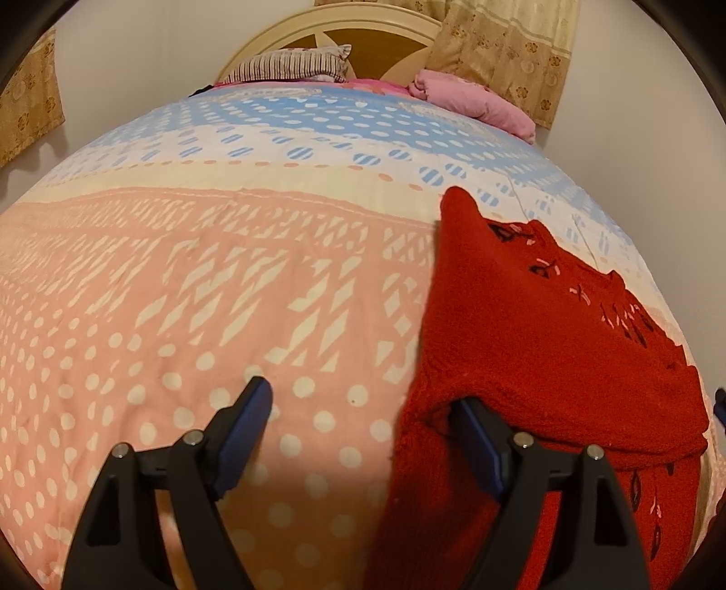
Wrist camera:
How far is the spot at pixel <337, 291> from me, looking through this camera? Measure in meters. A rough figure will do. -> 0.15 m
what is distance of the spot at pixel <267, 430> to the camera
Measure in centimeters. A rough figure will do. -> 10 cm
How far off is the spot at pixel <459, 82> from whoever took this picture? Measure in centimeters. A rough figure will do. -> 87 cm
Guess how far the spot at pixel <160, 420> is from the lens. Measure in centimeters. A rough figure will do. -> 9 cm
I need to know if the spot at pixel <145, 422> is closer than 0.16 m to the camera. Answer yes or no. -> yes
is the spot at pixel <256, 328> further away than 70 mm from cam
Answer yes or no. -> yes
